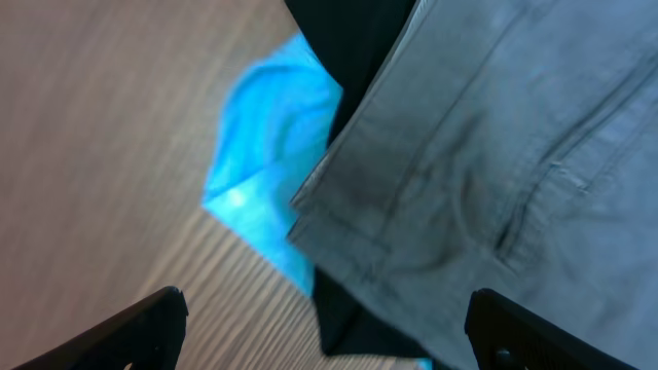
[request] How far does the hand have to reach forward to get level with the blue cloth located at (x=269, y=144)?
[reply] 12 centimetres
[request] Determine if the end effector, advanced 7 centimetres along its pointing direction, would still be short of the black garment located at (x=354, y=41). Reply YES or NO.
[reply] YES
[request] Is the black garment positioned to the left or right of the gripper in this frame?
[reply] right
[request] Estimate the left/right move needed to align the gripper with the blue cloth.
[reply] left 3 centimetres
